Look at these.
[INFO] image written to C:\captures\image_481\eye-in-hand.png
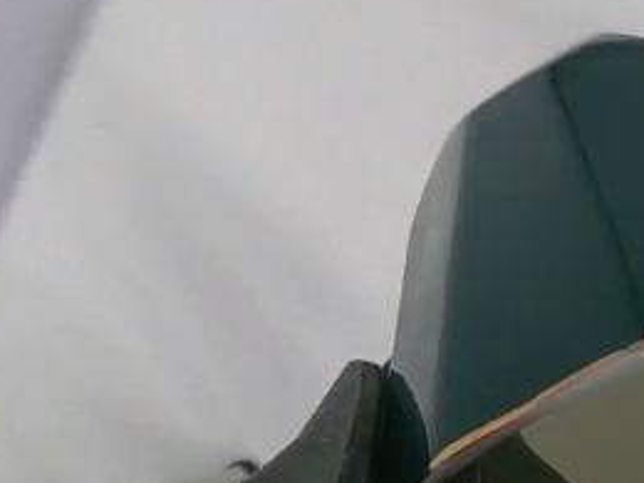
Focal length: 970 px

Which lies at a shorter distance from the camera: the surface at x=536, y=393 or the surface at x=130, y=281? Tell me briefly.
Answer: The surface at x=536, y=393 is closer.
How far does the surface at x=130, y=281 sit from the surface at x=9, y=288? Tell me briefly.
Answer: 118 millimetres
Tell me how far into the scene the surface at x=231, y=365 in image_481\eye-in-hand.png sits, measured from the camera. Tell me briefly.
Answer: Its depth is about 501 millimetres.
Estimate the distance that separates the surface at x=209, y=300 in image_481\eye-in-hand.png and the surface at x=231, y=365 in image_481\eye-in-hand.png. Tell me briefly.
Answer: It comes to 36 millimetres.
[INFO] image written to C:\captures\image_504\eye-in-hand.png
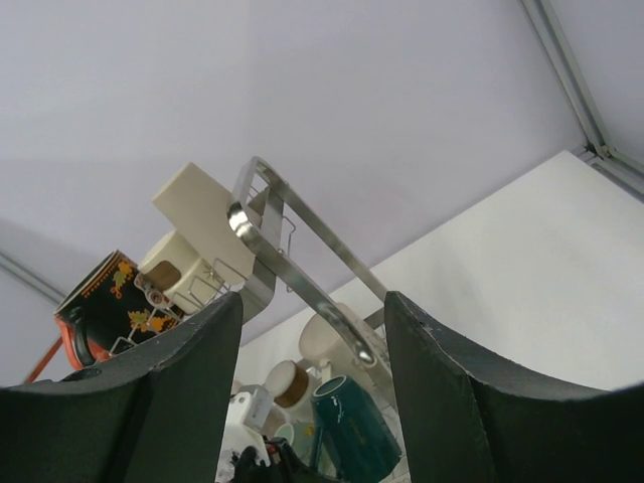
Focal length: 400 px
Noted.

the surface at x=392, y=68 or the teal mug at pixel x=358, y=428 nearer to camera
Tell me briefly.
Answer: The teal mug at pixel x=358, y=428 is closer.
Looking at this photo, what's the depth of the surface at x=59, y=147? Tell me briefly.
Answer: 801 millimetres or so.
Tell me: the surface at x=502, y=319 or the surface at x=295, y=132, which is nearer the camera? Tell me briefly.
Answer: The surface at x=502, y=319 is closest.
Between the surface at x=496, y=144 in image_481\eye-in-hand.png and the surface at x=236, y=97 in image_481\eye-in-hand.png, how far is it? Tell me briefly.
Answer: Around 359 millimetres, point to point.
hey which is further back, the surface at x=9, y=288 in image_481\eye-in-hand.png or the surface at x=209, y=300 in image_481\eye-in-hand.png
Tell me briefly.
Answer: The surface at x=9, y=288 in image_481\eye-in-hand.png lies farther out.
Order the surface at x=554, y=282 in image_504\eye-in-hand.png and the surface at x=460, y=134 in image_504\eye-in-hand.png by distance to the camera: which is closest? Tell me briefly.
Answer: The surface at x=554, y=282 in image_504\eye-in-hand.png is nearer.
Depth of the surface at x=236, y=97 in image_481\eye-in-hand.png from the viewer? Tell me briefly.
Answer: It's 497 millimetres away.
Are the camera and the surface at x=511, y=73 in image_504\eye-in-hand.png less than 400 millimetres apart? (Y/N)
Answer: N
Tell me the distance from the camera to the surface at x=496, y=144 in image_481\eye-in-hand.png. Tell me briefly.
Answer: 150 millimetres.
